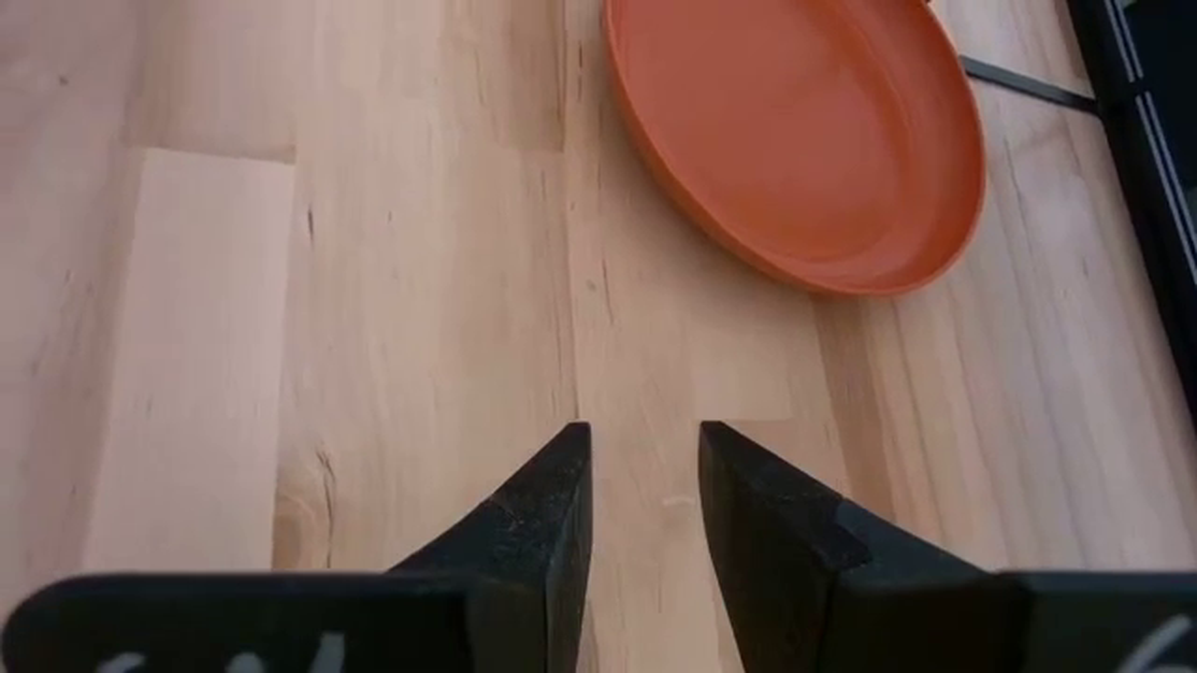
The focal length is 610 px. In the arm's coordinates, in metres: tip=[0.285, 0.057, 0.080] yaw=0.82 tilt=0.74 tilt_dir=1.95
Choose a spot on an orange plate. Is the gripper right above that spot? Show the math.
Orange plate: pixel (805, 131)
Going straight down, the gripper lands at: (517, 480)
Offset right in the picture ≈ 0.126 m
Offset up in the picture ≈ 0.159 m
Picture right, in the arm's axes = (cos(yaw), sin(yaw)) = (cos(0.82), sin(0.82)) = (0.682, 0.731)
Picture up, in the arm's axes = (-sin(yaw), cos(yaw)) = (-0.731, 0.682)
Move = offset right × picture right + offset up × picture up = 0.126 × (0.682, 0.731) + 0.159 × (-0.731, 0.682) = (-0.030, 0.201) m
Goal = tip + move = (0.285, 0.057) + (-0.030, 0.201) = (0.255, 0.258) m
Length of the move = √((-0.030)² + 0.201²) = 0.203 m
Lined up (within 0.02 m)? 0.203 ≥ 0.02, so no
